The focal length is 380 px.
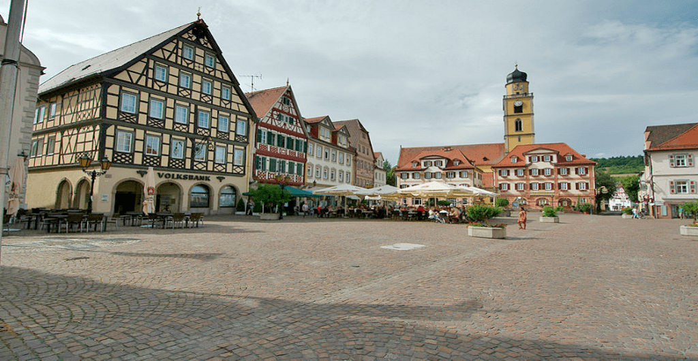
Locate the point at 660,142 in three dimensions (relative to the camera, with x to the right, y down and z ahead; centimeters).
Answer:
(3972, -483, 4856)

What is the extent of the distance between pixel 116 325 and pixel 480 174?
7735 centimetres

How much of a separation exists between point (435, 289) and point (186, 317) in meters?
3.99

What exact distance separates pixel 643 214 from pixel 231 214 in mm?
44621

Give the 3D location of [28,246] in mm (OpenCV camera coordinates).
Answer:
(-8886, 1845, 10562)

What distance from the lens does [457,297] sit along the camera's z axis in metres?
6.11

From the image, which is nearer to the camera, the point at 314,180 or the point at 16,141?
the point at 16,141

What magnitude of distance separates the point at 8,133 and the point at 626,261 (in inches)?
504

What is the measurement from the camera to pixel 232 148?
31.7 meters

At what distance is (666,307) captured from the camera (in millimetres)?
5680

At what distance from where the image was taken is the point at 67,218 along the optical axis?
46.7 feet

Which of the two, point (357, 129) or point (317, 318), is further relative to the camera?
point (357, 129)

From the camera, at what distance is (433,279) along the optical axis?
746 centimetres

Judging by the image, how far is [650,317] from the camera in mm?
5195

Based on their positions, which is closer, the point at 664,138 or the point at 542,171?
the point at 664,138

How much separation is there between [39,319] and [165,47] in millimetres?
26342

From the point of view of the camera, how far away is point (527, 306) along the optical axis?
5.62 meters

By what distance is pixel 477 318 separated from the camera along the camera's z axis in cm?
504

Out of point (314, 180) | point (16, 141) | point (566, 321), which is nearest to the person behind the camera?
point (566, 321)

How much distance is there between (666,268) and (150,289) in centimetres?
1112

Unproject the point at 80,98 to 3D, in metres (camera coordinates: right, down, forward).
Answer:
(-17.63, -5.40, 25.00)

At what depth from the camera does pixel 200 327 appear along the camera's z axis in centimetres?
456

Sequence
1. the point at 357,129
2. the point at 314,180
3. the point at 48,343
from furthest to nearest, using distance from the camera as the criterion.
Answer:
the point at 357,129 → the point at 314,180 → the point at 48,343
